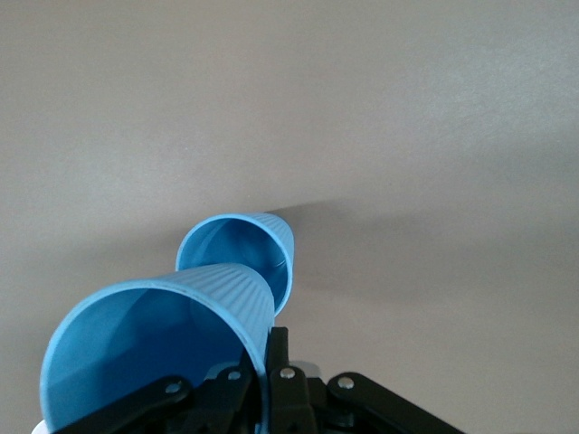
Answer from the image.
Q1. Need depth of the held cup at pixel (x=154, y=353) from the camera. (Unit: centimeters) Leave out the unit.
A1. 18.4

Q2. Which lies at a shorter distance from the camera: the spot at (x=195, y=139) or the spot at (x=251, y=325)?
A2. spot at (x=251, y=325)

Q3. Work out how far the standing cup at pixel (x=240, y=253) is from the camera's viewpoint. (Unit: centimeters) Leave out the unit.
A3. 32.1

Q4. what is distance of the spot at (x=128, y=125) to the camera
(Unit: centimeters) Leave out the unit.
A4. 33.5

